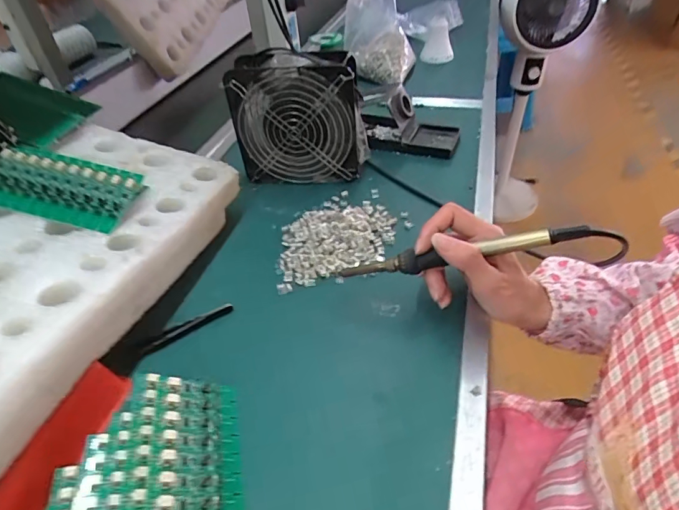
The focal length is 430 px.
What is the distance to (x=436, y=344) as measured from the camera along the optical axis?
1.226 ft

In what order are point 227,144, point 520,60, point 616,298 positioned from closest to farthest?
point 616,298 → point 227,144 → point 520,60

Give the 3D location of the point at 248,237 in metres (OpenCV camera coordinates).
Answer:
(-0.105, -0.021, 0.498)

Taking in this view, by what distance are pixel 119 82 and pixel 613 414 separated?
0.891m

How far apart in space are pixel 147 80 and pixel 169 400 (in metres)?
0.672

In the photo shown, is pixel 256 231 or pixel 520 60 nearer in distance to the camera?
pixel 256 231

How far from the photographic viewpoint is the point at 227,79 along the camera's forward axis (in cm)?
47.9

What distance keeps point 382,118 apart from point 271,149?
215 mm

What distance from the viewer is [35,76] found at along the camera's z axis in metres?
0.843

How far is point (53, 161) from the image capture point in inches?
15.70

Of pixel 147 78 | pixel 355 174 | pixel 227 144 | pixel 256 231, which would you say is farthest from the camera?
pixel 147 78

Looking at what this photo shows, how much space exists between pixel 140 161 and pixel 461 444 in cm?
42.2

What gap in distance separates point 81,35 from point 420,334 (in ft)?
3.437

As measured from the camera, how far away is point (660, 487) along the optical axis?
7.62 inches

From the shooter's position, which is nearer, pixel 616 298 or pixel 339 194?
pixel 616 298

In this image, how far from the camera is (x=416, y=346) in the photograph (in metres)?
0.375

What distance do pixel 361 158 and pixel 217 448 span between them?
0.380 metres

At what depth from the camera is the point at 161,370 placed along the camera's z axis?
0.336 metres

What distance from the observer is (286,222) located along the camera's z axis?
0.512 meters

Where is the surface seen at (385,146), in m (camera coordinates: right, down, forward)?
(0.067, -0.157, 0.626)

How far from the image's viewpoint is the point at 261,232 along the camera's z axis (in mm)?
503

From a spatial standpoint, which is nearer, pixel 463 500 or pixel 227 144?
pixel 463 500

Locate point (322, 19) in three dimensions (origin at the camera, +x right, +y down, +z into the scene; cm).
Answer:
(-4.5, -61.4, 112.0)
